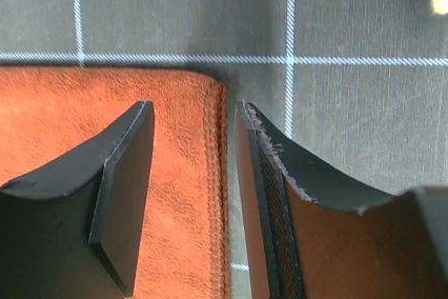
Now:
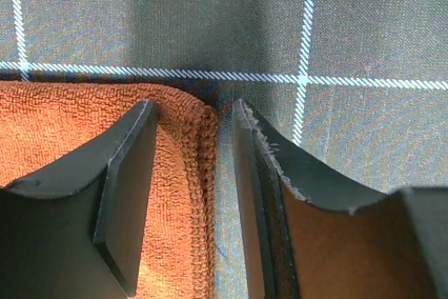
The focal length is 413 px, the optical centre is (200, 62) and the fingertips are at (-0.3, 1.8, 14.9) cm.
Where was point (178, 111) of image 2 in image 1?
[196, 90]
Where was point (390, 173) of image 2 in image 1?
[368, 138]
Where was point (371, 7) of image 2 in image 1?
[340, 0]
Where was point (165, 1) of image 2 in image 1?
[183, 3]
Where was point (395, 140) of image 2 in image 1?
[370, 109]
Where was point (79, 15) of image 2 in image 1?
[121, 16]
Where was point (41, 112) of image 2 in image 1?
[93, 89]
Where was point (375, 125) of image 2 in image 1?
[352, 96]
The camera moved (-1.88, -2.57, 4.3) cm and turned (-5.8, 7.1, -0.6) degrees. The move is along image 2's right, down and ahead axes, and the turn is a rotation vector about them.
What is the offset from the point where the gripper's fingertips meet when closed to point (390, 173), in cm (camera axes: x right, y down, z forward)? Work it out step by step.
Same point in image 1: (368, 138)
Lens distortion: small
With the camera's turn undone = (368, 138) rotated by (5.8, -7.1, 0.6) degrees = (309, 95)
Shift in x = 309 − 390 = -81 px
Pixels from centre = 309 − 200 = 109 px
Depth = (focal length × move right − pixels from centre × move ahead) ÷ shift = (413 × (-1.88) − 109 × 4.3) ÷ (-81) = (-776.44 − 468.7) ÷ (-81) = -1245.14 ÷ (-81) = 15.4 cm
Right of the camera = (x − centre x) × depth ÷ focal length = (390 − 200) × 15.4 ÷ 413 = 7.1 cm
Down from the camera = (y − centre y) × depth ÷ focal length = (173 − 62) × 15.4 ÷ 413 = 4.1 cm
Offset = (right, down, depth) − fingertips = (7.1, 4.1, 15.4) − (-0.3, 1.8, 14.9) = (7.4, 2.3, 0.5) cm
Is that point where the fingertips would close? no
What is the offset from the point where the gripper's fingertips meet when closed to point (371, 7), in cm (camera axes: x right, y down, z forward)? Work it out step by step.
Same point in image 1: (340, 0)
Lens distortion: small
With the camera's turn undone = (340, 0) rotated by (5.8, -7.1, 0.6) degrees = (288, -40)
Shift in x = 288 − 371 = -83 px
Pixels from centre = 288 − 200 = 88 px
Depth = (focal length × move right − pixels from centre × move ahead) ÷ shift = (413 × (-1.88) − 88 × 4.3) ÷ (-83) = (-776.44 − 378.4) ÷ (-83) = -1154.84 ÷ (-83) = 13.9 cm
Right of the camera = (x − centre x) × depth ÷ focal length = (371 − 200) × 13.9 ÷ 413 = 5.8 cm
Down from the camera = (y − centre y) × depth ÷ focal length = (7 − 62) × 13.9 ÷ 413 = -1.9 cm
Offset = (right, down, depth) − fingertips = (5.8, -1.9, 13.9) − (-0.3, 1.8, 14.9) = (6.1, -3.7, -1.0) cm
Is that point where the fingertips would close? no
